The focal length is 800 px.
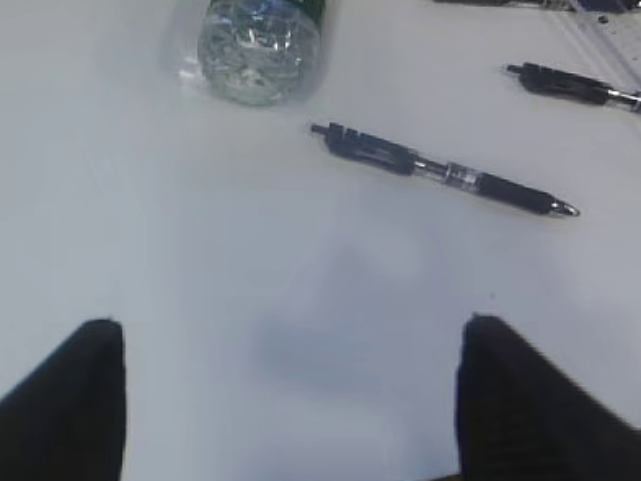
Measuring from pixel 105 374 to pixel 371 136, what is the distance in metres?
0.325

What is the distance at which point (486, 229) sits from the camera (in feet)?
1.368

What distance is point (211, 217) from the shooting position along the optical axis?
1.280 feet

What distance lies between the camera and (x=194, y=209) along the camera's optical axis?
15.34 inches

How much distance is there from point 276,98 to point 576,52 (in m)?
0.186

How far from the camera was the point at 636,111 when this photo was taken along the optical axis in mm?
463

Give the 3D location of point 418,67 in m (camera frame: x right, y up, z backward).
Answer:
(0.055, 0.097, -0.447)

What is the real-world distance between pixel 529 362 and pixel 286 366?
27.2cm

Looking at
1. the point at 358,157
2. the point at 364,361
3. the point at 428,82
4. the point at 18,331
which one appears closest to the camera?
the point at 18,331

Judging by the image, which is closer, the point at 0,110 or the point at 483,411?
the point at 483,411

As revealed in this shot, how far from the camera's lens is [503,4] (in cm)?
47.2

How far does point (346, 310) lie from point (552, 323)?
0.102 metres

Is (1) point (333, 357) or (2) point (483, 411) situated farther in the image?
(1) point (333, 357)

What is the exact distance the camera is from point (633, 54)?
1.537ft

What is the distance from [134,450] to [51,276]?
0.283 ft

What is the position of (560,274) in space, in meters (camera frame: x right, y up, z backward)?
(0.120, -0.017, -0.415)

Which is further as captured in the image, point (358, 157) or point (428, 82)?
point (428, 82)

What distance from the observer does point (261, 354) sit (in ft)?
1.218

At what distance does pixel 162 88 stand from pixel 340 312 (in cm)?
14.7

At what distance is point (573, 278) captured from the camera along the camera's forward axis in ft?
1.366

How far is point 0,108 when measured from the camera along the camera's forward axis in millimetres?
389

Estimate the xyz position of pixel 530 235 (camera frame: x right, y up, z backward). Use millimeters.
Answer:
(108, 3, -420)

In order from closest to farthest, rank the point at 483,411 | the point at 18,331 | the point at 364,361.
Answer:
the point at 483,411 < the point at 18,331 < the point at 364,361
